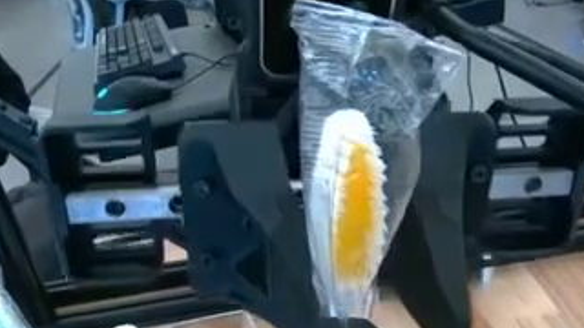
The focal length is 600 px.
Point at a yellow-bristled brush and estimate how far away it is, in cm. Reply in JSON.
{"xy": [349, 241], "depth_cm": 11.2}
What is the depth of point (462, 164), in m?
0.173
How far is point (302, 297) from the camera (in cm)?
13.8
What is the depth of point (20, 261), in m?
0.503
